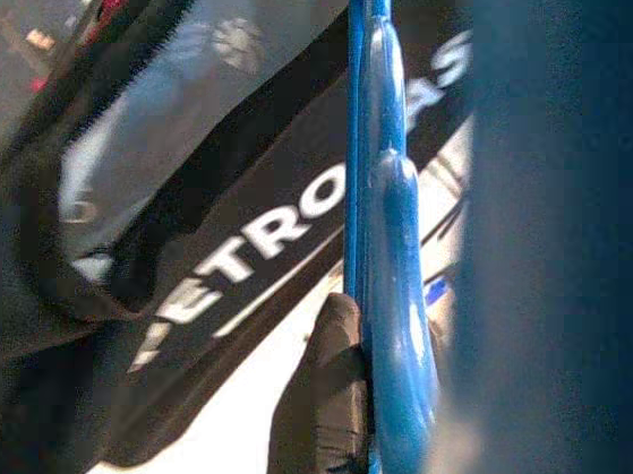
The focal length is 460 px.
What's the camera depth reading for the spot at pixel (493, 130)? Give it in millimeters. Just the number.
62
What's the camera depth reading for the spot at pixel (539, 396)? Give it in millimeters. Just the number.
60
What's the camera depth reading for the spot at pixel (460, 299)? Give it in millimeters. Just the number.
65
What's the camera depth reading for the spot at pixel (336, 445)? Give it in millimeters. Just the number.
70
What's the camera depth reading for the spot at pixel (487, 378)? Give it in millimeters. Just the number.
65
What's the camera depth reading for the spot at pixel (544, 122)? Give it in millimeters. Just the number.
59
